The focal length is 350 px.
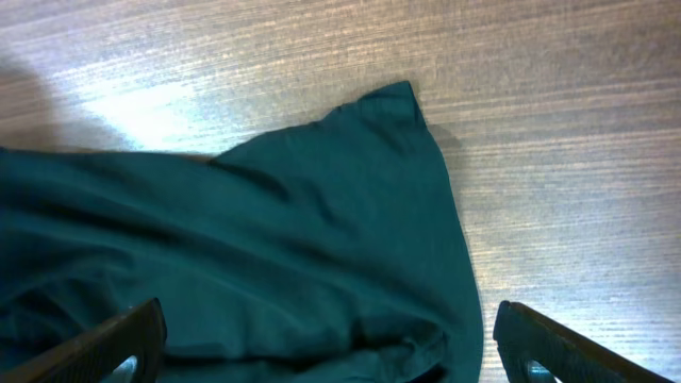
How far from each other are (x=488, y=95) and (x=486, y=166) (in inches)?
1.73

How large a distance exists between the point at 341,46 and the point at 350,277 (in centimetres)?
15.2

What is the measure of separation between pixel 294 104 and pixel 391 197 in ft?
0.29

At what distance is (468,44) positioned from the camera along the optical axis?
21.2 centimetres

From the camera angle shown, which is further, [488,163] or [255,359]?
[255,359]

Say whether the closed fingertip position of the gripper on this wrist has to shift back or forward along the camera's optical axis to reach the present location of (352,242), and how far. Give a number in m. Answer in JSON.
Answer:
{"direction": "forward", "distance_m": 0.134}

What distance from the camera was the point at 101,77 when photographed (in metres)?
0.26

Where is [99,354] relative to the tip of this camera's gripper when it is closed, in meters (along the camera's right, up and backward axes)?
(-0.047, 0.002, 0.027)

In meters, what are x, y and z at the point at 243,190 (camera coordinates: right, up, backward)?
(-0.065, 0.000, -0.239)

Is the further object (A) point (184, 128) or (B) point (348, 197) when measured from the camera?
(A) point (184, 128)

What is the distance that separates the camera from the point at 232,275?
24.5 cm

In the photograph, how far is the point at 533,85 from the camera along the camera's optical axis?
20.7 centimetres

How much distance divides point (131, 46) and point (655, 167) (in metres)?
0.35

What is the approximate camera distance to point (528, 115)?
0.684 feet

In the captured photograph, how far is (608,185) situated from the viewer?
0.20 m

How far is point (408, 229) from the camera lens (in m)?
0.22

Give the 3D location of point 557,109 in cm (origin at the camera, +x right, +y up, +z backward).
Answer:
(13.2, 4.9, -20.6)

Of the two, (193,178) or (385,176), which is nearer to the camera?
(385,176)

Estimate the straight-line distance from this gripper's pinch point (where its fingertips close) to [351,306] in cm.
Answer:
14.4

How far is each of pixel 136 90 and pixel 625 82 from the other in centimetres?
32.0

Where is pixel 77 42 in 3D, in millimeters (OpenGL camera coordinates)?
(-196, 112, -258)

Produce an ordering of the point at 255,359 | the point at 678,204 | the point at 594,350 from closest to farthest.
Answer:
the point at 594,350 < the point at 678,204 < the point at 255,359

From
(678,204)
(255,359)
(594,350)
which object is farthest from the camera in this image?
(255,359)

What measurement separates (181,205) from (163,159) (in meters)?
0.04

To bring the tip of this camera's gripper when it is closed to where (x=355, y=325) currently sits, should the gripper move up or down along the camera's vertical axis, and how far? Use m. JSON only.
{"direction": "down", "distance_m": 0.056}

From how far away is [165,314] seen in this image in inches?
10.11

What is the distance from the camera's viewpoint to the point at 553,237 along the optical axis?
21.0 cm
